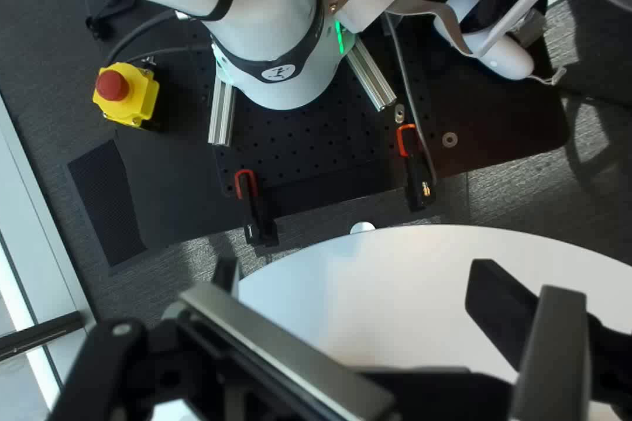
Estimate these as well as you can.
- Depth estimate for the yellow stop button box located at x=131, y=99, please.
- 23.7 in
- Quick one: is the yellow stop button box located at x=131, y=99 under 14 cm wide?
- yes
